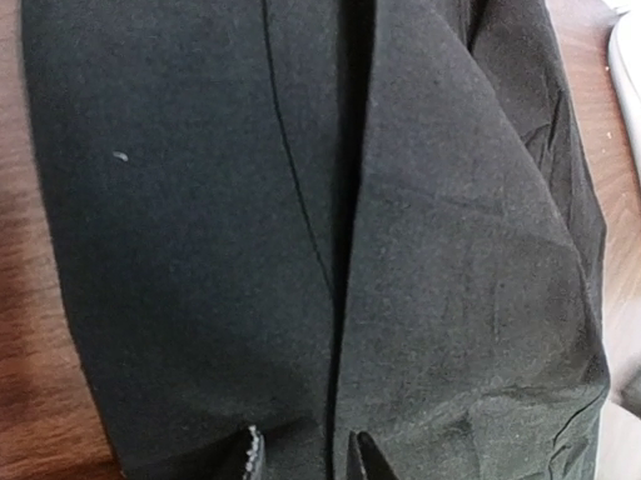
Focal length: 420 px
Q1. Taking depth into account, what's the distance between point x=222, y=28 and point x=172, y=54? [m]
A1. ~0.016 m

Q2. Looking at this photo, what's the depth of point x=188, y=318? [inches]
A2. ~3.4 in

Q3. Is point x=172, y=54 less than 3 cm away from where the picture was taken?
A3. No

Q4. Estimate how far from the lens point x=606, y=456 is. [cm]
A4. ~27.6 cm

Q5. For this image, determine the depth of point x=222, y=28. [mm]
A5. ~92 mm

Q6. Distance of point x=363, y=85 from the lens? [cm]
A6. ~12.0 cm

